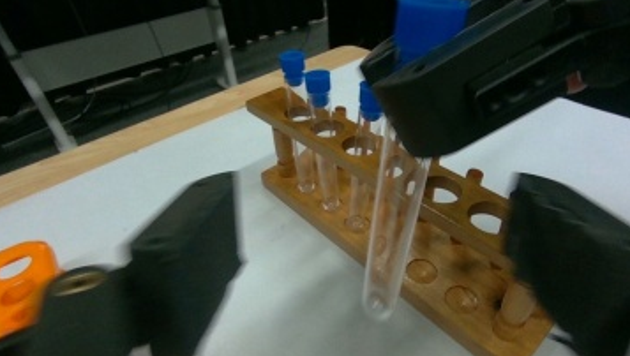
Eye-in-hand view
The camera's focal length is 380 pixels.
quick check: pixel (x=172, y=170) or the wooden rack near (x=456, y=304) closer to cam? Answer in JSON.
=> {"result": "wooden rack near (x=456, y=304)"}
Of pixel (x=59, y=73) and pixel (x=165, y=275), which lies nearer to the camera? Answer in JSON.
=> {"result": "pixel (x=165, y=275)"}
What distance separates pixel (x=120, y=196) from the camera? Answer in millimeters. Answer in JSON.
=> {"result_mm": 354}
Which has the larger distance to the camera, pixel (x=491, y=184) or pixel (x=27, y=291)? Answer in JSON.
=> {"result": "pixel (x=491, y=184)"}
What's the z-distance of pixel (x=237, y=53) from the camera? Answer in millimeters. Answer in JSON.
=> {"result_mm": 2342}
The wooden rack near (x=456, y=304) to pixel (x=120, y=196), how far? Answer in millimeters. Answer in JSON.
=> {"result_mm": 296}
